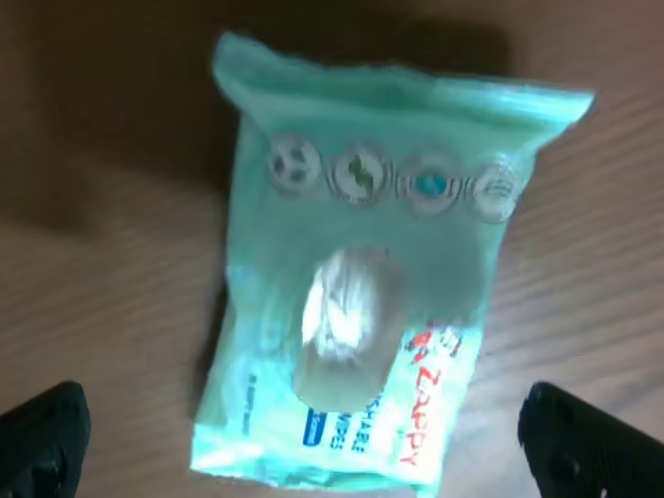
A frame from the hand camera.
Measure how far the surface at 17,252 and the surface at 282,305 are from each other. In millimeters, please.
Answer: 84 mm
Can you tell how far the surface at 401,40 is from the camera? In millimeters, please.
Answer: 120 mm
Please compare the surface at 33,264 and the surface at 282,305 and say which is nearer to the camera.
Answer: The surface at 282,305
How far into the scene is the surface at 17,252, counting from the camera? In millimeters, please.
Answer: 126 mm
